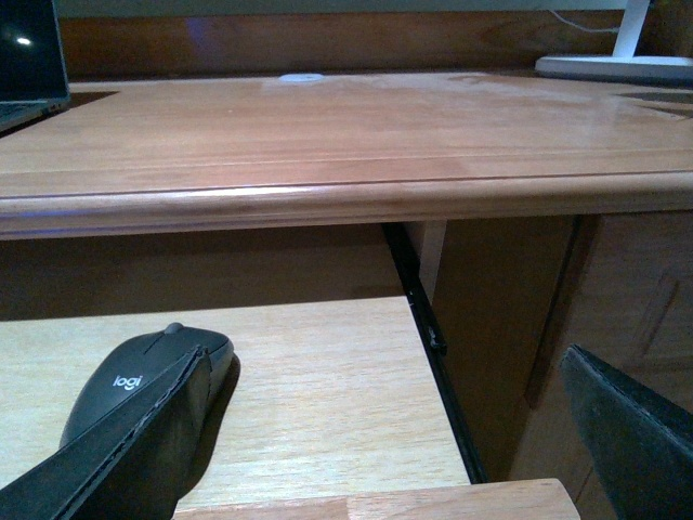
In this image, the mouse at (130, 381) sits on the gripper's left.
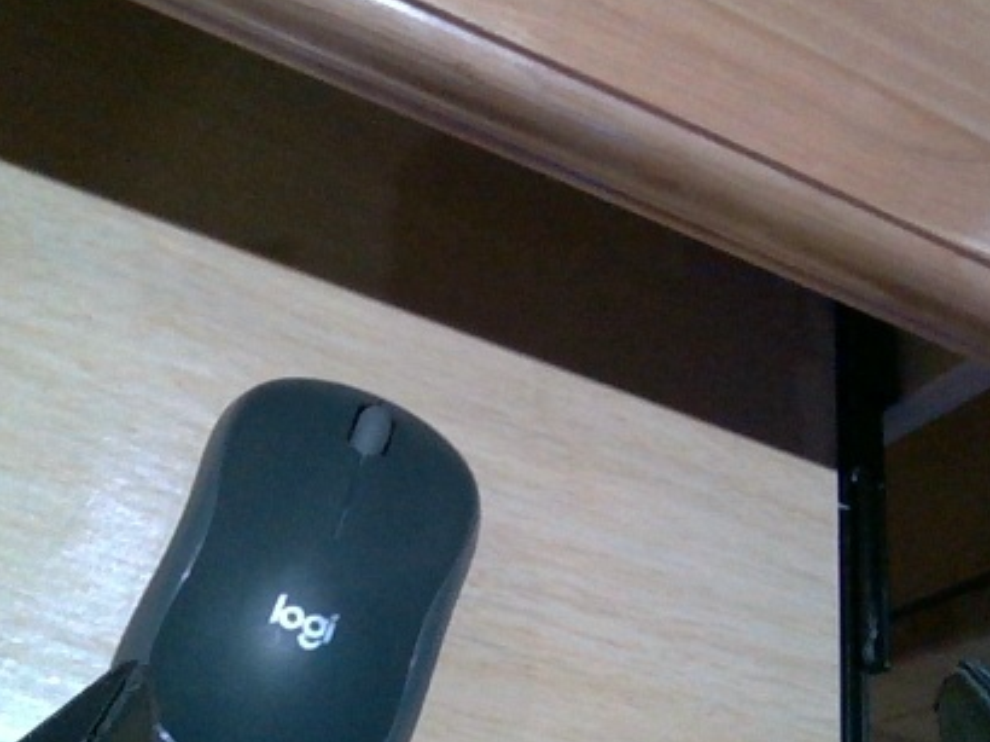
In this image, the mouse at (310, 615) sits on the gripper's left.
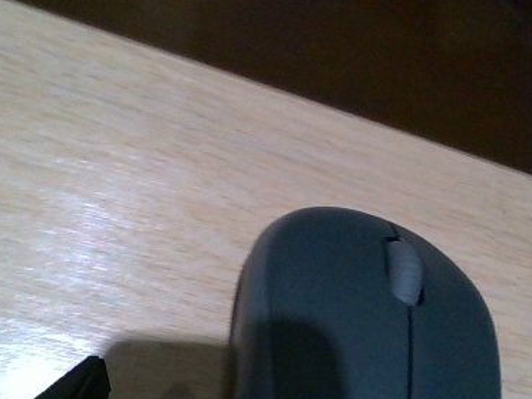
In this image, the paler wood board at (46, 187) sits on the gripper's left.
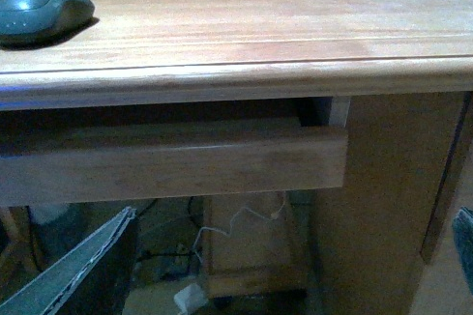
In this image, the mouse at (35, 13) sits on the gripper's left.
